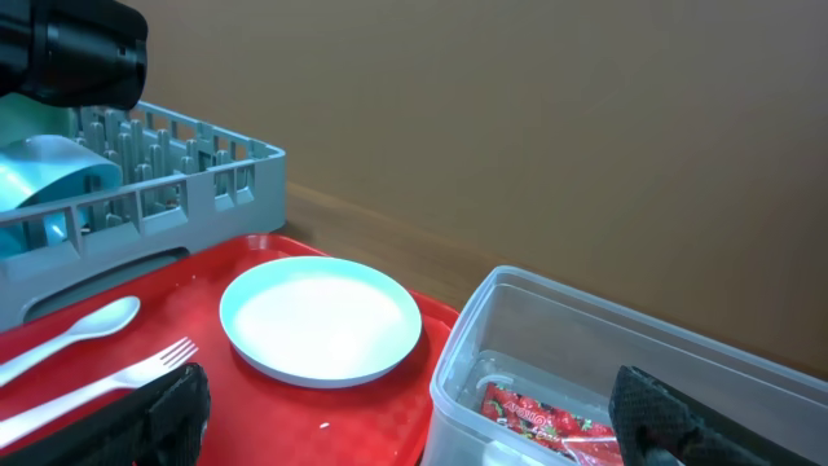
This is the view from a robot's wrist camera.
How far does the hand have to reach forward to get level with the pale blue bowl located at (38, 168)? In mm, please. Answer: 235mm
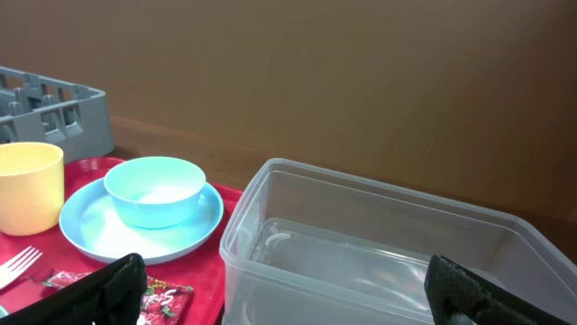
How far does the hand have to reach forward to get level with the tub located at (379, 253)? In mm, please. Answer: 222mm
